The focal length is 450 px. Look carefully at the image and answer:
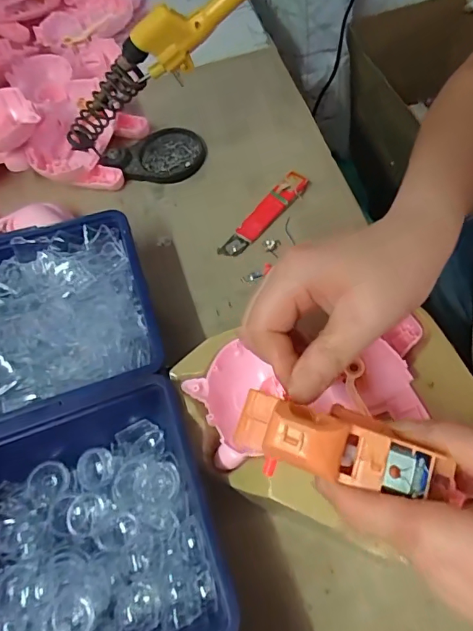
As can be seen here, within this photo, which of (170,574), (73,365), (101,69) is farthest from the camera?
(101,69)

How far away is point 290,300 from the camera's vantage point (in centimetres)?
21.1

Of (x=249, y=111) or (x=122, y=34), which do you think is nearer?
(x=249, y=111)

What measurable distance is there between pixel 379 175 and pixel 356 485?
2.459 feet

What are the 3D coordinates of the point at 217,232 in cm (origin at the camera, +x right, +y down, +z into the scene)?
(-1.6, -7.6, 39.9)

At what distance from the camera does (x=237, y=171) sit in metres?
0.43

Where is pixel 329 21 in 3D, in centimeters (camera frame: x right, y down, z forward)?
(16.3, -52.0, 72.7)

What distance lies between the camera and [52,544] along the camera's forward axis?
0.30 metres

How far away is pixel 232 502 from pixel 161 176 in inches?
11.52

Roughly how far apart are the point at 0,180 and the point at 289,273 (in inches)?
14.45

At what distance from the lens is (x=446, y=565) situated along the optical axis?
0.545ft

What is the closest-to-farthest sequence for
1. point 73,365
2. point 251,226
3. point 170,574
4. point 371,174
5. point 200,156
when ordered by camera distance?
point 170,574, point 73,365, point 251,226, point 200,156, point 371,174

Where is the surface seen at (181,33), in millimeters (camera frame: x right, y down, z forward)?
(-44, -223, 334)

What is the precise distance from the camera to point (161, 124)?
1.515ft

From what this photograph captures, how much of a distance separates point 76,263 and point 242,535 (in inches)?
8.69

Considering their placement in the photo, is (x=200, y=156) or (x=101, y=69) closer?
(x=200, y=156)

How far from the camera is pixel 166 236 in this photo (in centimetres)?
40.8

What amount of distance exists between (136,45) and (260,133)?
0.15 m

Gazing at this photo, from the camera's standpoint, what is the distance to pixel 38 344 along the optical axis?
0.34 meters

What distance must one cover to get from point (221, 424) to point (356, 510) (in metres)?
0.13

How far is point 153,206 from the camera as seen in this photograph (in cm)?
42.8

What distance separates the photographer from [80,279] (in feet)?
1.13

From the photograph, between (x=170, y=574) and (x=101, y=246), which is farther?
(x=101, y=246)
